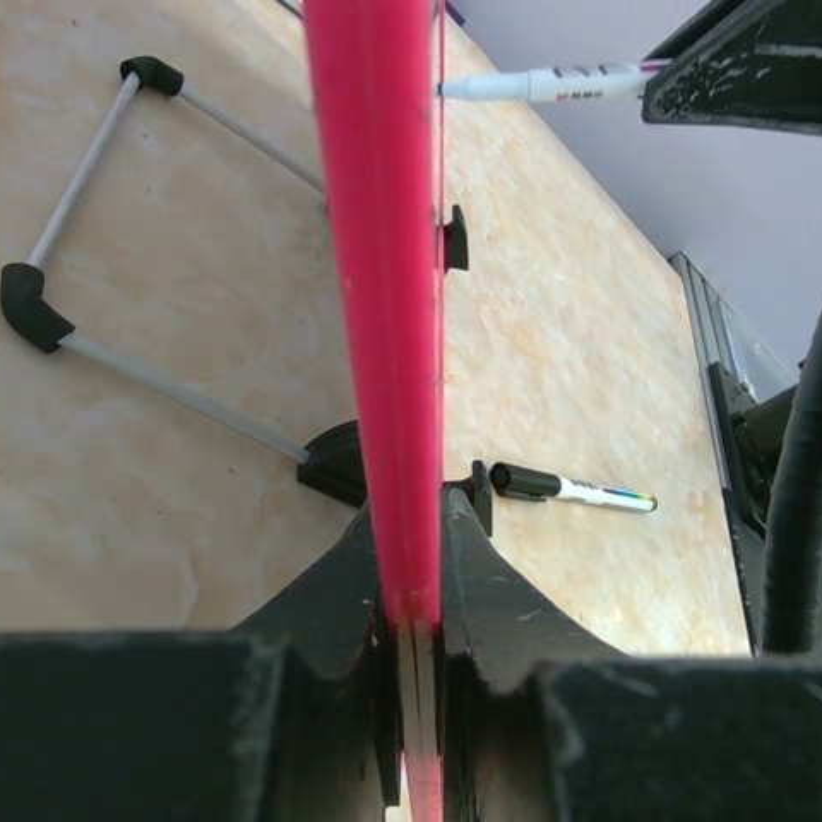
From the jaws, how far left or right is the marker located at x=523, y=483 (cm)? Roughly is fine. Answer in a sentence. The sideways correction needed to align the end effector with the marker located at x=523, y=483 is 5 cm to the right.
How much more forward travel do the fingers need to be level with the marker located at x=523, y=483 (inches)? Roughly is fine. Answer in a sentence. In the pointing direction, the distance still to close between the jaws and the marker located at x=523, y=483 is 4 in.
